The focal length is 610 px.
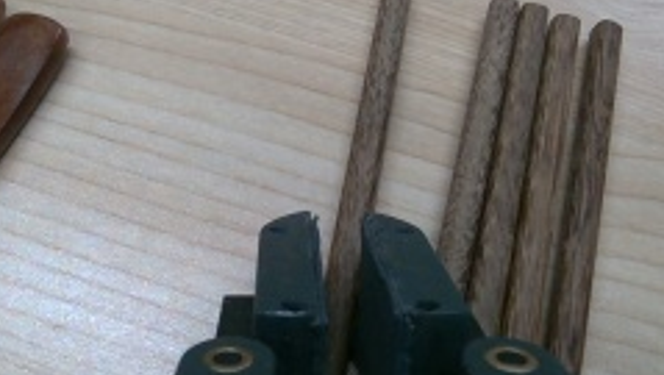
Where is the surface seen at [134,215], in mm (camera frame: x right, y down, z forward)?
(-41, 6, 121)

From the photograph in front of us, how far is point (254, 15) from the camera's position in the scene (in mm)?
154

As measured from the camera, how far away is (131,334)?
0.107 m

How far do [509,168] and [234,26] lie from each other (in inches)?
2.93

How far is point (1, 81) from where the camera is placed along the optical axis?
0.127m

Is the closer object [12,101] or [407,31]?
[12,101]

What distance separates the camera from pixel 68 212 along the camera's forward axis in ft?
0.393

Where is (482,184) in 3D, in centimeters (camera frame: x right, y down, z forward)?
(3.0, 0.0, 12.4)

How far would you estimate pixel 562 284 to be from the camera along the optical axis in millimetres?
115

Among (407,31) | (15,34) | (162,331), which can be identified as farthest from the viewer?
(407,31)

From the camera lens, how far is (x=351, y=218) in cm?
10.4

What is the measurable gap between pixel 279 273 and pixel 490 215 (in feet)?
0.182

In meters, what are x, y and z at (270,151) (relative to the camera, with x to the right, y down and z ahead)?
(-0.014, -0.008, 0.132)

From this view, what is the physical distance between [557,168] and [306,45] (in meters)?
0.064

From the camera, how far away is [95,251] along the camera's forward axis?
0.116 meters

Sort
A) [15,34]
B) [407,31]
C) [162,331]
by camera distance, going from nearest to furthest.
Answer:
[162,331] < [15,34] < [407,31]

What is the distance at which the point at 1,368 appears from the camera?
0.334 ft

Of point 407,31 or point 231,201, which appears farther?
point 407,31

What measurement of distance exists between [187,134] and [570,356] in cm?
8.8

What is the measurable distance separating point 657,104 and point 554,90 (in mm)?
29

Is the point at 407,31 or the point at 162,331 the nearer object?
the point at 162,331

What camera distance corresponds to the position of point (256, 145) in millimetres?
133
